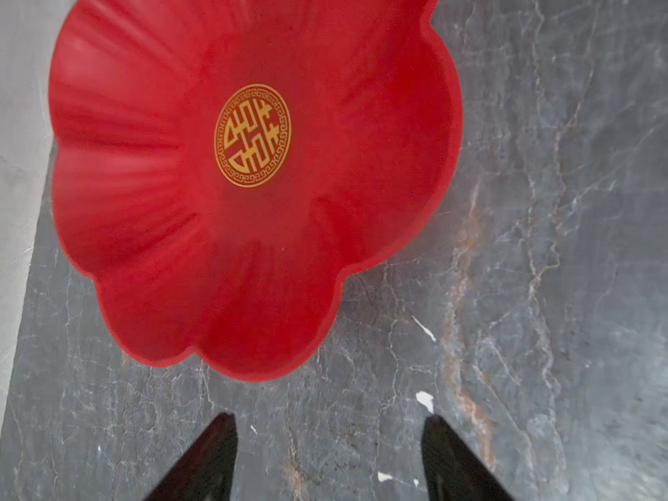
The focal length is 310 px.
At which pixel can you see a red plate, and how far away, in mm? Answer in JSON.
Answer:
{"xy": [137, 177], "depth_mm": 215}

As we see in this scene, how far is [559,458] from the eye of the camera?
13.4cm

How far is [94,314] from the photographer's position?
26.8cm

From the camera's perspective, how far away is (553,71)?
13.5cm

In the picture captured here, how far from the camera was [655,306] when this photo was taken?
0.121 m

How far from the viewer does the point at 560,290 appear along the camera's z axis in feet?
0.438

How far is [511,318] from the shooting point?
0.463 feet

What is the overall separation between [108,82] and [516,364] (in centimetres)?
28.6

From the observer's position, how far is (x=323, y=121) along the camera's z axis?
17.5 centimetres

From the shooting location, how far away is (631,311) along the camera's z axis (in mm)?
124

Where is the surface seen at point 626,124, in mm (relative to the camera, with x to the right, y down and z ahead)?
(117, -47, 125)

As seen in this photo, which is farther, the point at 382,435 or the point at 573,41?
the point at 382,435

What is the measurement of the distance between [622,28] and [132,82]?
10.50 inches

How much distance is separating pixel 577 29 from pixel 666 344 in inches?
4.88

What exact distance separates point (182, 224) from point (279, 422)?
138 millimetres

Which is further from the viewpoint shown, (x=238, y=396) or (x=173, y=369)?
(x=173, y=369)

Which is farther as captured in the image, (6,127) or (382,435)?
(6,127)

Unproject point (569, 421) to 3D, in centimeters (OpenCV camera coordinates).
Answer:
(10.1, 6.8, 13.2)
